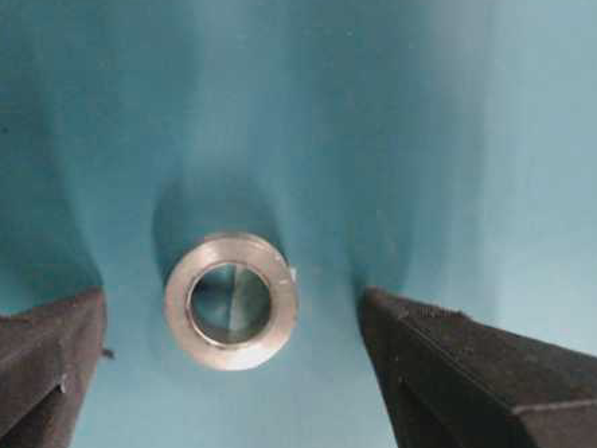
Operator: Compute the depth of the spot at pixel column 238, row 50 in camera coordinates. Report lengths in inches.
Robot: About 5.4 in.
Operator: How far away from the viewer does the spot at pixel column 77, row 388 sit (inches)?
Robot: About 5.6 in.
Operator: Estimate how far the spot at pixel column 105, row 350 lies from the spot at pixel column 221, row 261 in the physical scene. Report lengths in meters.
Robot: About 0.026 m.
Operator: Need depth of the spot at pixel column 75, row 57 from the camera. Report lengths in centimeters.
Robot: About 13.5 cm.
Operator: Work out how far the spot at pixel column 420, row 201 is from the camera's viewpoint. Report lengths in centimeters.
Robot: About 14.2 cm.
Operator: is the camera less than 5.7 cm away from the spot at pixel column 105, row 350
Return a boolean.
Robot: False
